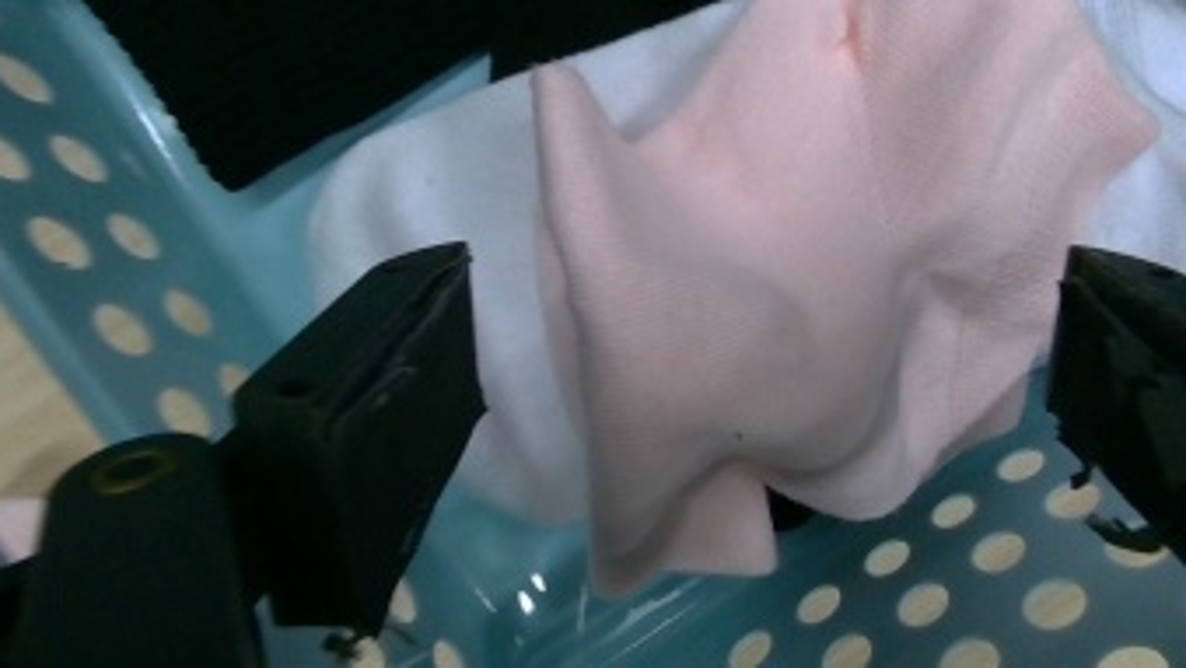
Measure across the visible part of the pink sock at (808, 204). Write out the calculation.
Physical span ≈ 7.9 cm
Edges: (731, 33), (930, 473)
Apparent span = √((930 − 731)² + (473 − 33)²) = 483 px
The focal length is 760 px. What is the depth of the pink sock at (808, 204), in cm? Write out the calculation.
Distance = focal length × physical span ÷ apparent span = 760 × 7.9 ÷ 483 = 12.4 cm
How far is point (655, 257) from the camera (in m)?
0.10
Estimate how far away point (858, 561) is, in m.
0.14
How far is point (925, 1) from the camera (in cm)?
11.7
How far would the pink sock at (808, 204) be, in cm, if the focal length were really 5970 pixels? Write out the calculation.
Distance = focal length × physical span ÷ apparent span = 5970 × 7.9 ÷ 483 = 97.6 cm
